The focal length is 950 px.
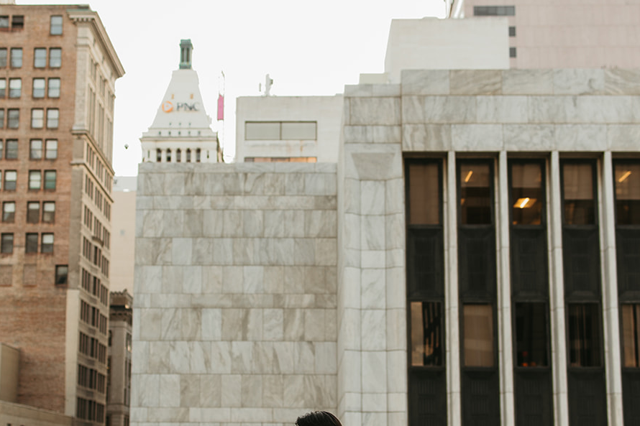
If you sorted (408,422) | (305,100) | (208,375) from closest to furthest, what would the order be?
(408,422)
(208,375)
(305,100)

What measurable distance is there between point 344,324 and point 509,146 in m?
7.22

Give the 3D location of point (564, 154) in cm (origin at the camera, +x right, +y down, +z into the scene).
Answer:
(732, -175, 2899)

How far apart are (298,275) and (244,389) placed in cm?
438

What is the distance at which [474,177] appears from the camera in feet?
95.5

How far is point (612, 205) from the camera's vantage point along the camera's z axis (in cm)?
2855

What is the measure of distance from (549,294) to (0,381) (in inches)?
2200

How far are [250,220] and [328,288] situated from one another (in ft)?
12.0

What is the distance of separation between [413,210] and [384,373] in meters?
5.16

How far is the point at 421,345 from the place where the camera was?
91.7 ft

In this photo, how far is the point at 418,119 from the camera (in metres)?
28.9

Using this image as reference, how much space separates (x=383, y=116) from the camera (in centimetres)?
2900

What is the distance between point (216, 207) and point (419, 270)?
28.2ft

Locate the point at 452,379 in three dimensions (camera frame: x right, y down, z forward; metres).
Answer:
(3.81, 4.79, 27.30)

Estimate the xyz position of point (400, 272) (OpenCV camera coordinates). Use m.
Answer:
(2.37, 1.76, 28.08)

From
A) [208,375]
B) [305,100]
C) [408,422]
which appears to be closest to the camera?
[408,422]

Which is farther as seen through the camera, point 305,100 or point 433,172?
point 305,100

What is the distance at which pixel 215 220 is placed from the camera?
1320 inches

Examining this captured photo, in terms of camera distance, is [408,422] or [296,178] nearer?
[408,422]

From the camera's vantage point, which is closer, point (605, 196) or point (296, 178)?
point (605, 196)

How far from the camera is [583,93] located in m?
29.2

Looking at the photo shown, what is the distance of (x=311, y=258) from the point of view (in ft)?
109

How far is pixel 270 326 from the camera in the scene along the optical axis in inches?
1281
